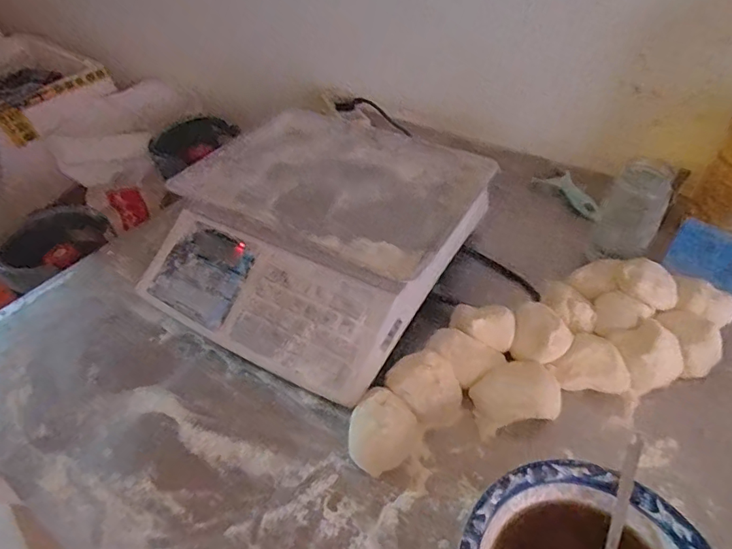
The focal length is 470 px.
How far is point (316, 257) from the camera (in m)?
0.532
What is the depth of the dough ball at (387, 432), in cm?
43.5
